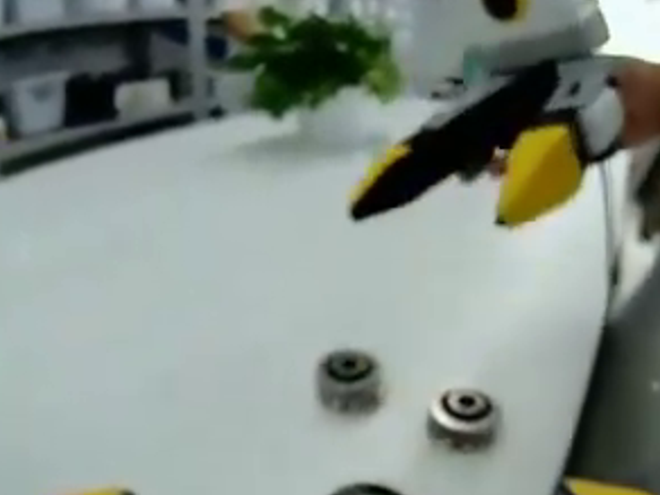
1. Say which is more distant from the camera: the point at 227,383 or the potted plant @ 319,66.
potted plant @ 319,66
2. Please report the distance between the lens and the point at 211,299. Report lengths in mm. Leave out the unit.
407
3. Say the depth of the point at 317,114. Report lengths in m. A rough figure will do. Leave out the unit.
0.96
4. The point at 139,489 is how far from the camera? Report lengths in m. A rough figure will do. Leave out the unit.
0.22
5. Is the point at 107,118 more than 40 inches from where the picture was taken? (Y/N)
Y
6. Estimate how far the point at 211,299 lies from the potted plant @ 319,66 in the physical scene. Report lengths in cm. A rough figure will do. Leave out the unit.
62
